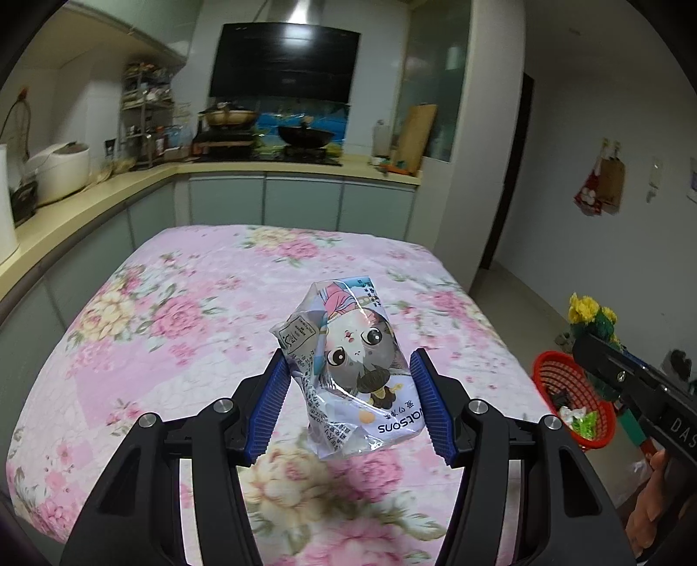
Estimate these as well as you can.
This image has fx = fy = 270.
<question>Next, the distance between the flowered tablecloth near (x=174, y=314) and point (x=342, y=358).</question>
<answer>About 0.308 meters, straight-line.</answer>
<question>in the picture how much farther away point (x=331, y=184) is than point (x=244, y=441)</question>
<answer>1.112 meters more distance.</answer>
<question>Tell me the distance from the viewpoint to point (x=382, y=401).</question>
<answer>Roughly 0.093 meters.</answer>
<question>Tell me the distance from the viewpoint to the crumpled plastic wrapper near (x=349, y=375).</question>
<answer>Roughly 0.098 meters.</answer>
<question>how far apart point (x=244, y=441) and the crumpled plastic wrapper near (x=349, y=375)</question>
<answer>I'd say 0.047 meters.</answer>
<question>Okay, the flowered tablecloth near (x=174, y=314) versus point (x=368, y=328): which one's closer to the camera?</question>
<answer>Point (x=368, y=328) is in front.</answer>
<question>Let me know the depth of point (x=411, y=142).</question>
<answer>Maybe 1.242 meters.</answer>
